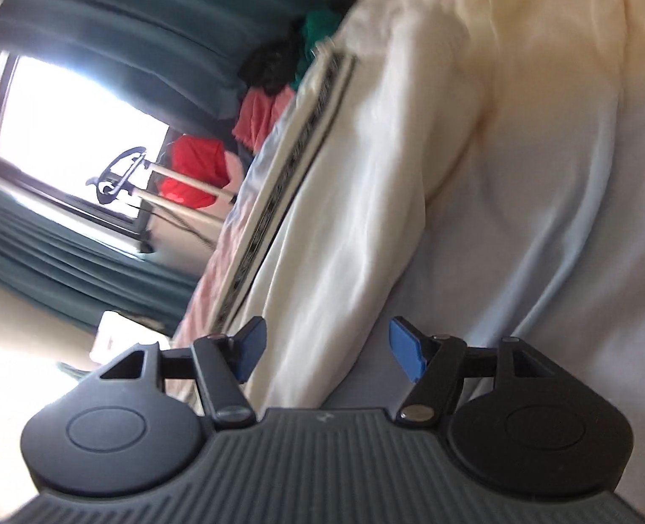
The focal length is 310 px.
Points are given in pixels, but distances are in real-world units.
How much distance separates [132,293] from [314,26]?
1.70 metres

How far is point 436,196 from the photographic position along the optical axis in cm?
18.7

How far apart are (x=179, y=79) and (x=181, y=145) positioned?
1.311ft

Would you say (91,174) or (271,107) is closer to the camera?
(271,107)

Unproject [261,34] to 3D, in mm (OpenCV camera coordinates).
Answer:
(-290, -1046, 1158)

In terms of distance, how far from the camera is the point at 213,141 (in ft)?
3.64

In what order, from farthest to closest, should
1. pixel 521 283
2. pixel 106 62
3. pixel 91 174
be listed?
pixel 91 174 → pixel 106 62 → pixel 521 283

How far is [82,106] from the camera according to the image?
3.856ft

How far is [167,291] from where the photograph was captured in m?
1.73

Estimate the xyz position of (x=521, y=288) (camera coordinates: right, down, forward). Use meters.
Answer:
(0.088, 0.013, 0.120)

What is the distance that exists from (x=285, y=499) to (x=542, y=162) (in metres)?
0.17

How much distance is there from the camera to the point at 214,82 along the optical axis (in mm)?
1232

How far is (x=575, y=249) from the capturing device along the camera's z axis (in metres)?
0.10

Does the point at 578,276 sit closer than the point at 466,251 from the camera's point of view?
Yes

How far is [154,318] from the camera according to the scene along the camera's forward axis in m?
1.76

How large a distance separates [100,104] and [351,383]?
182.0 cm

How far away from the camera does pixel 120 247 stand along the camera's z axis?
1.58 metres
